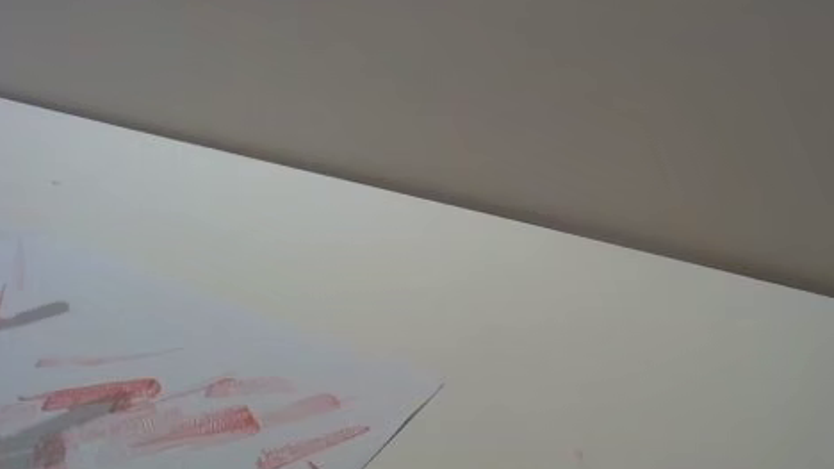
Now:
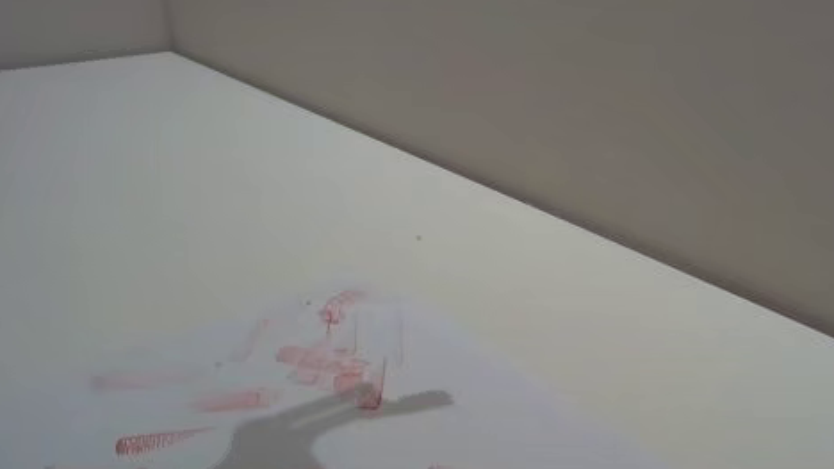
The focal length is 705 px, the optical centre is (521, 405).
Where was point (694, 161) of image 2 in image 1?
[288, 67]
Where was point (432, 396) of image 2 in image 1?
[49, 308]
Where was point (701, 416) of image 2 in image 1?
[304, 279]
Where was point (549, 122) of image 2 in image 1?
[163, 53]
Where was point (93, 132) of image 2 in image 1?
out of view
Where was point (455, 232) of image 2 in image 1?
[90, 171]
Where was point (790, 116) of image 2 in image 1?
[342, 12]
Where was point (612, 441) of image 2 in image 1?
[218, 311]
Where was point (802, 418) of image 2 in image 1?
[397, 265]
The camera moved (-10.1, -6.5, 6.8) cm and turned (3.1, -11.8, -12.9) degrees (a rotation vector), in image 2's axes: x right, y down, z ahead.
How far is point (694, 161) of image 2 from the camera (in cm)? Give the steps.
In image 1: (288, 67)
Lens distortion: small
Corrected for the turn = (288, 67) rotated by (-3.1, 11.8, 12.9) degrees = (515, 98)
Parallax in x = 515 - 694 = -179 px
Pixels from centre = 515 - 521 = -6 px
Depth = (focal length * move right - pixels from centre * move ahead) / parallax = (705 * (-10.1) - (-6) * 6.8) / (-179) = (-7120.5 - (-40.8)) / (-179) = -7079.7 / (-179) = 39.6 cm
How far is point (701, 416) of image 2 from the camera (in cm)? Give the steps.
In image 1: (304, 279)
Lens distortion: small
Corrected for the turn = (304, 279) rotated by (-3.1, 11.8, 12.9) degrees = (483, 294)
Parallax in x = 483 - 701 = -218 px
Pixels from centre = 483 - 521 = -38 px
Depth = (focal length * move right - pixels from centre * move ahead) / parallax = (705 * (-10.1) - (-38) * 6.8) / (-218) = (-7120.5 - (-258.4)) / (-218) = -6862.1 / (-218) = 31.5 cm
